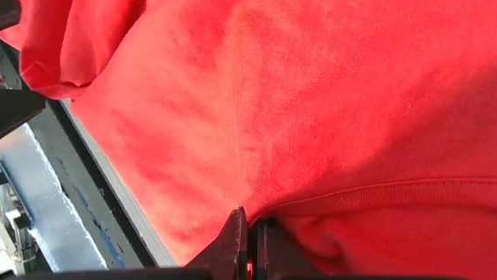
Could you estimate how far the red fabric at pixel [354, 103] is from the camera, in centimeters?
Close to 11.4 cm.

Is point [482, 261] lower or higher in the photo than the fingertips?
In the photo, point [482, 261] appears lower than the fingertips.

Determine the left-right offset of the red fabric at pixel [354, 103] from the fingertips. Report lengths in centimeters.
Best guess: 3.3 cm to the right.

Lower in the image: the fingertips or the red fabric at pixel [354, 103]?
In the image, the fingertips appear lower than the red fabric at pixel [354, 103].

